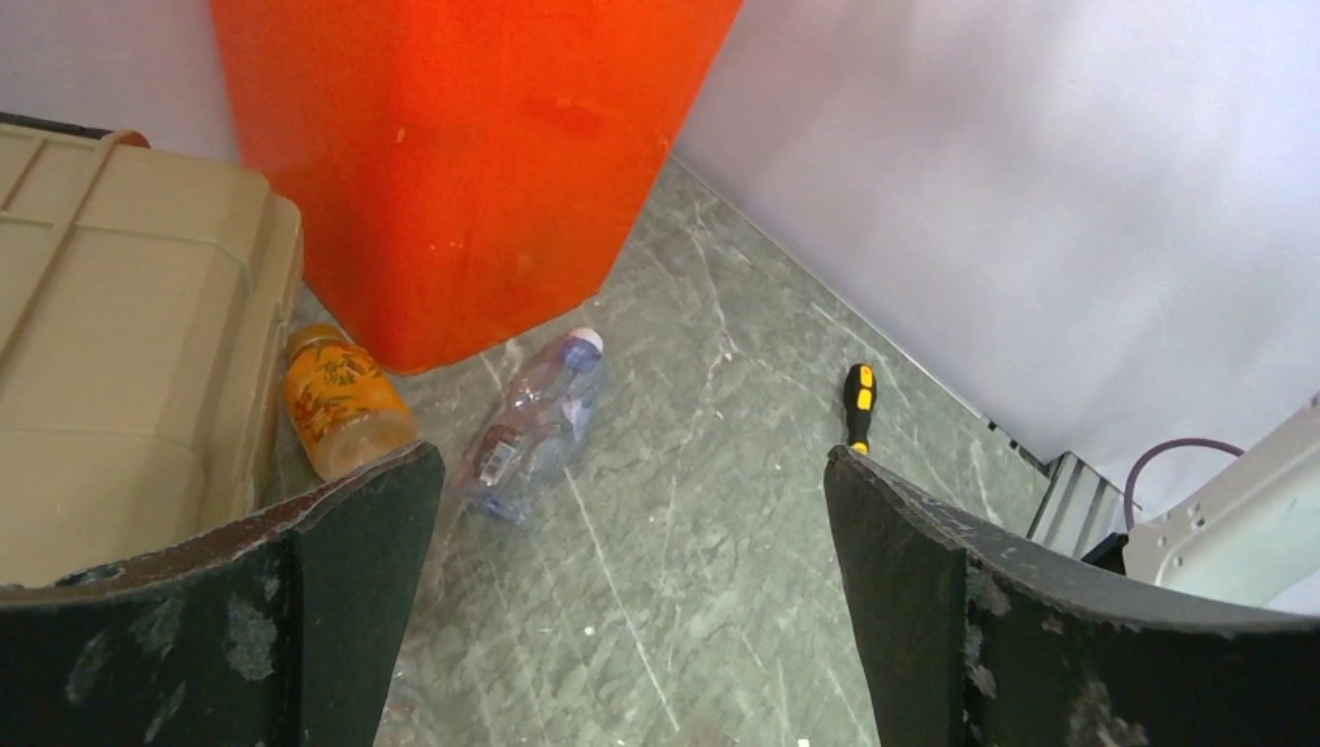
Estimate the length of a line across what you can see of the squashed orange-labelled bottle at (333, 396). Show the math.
Physical size ≈ 5.8 cm
Edge pixels: (292, 417), (382, 372)
Size in pixels = sqrt((382 - 292)^2 + (417 - 372)^2) = 101 px
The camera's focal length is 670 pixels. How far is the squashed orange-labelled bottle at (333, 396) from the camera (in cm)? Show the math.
Depth = focal length * physical size / size in pixels = 670 * 5.8 / 101 = 38.5 cm
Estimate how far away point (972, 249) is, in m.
0.71
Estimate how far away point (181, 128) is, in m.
0.52
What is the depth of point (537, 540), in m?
0.46
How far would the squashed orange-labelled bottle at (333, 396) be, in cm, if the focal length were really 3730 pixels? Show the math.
Depth = focal length * physical size / size in pixels = 3730 * 5.8 / 101 = 214.2 cm
